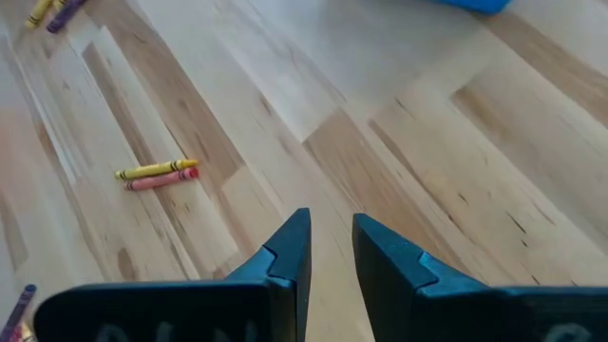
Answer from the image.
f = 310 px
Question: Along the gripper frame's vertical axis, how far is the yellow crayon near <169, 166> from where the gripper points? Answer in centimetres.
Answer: down: 3.2

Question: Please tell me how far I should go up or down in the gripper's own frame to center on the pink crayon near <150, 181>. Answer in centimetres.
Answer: down: 4.8

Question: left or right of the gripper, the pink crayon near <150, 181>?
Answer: left

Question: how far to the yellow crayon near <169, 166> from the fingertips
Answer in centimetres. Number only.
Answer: 19.9

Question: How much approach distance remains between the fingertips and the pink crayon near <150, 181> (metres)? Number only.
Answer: 0.152

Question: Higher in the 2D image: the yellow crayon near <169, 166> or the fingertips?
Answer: the yellow crayon near <169, 166>

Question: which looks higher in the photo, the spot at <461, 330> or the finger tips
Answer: the finger tips

